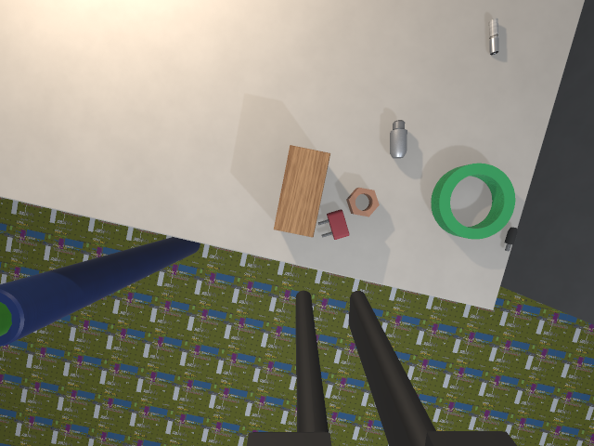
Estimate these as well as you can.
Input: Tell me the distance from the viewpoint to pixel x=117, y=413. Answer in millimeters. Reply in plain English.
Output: The distance from the camera to pixel x=117, y=413 is 1178mm.
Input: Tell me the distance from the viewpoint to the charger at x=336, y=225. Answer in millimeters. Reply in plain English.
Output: The distance from the camera to the charger at x=336, y=225 is 391mm.
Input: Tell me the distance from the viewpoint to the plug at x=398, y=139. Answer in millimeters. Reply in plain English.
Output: The distance from the camera to the plug at x=398, y=139 is 373mm.
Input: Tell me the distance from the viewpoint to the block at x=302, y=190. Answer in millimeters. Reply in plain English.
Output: The distance from the camera to the block at x=302, y=190 is 333mm.
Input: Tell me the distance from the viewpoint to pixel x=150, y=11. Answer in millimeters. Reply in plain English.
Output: The distance from the camera to pixel x=150, y=11 is 382mm.
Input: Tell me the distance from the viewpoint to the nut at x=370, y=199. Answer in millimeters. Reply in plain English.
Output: The distance from the camera to the nut at x=370, y=199 is 389mm.
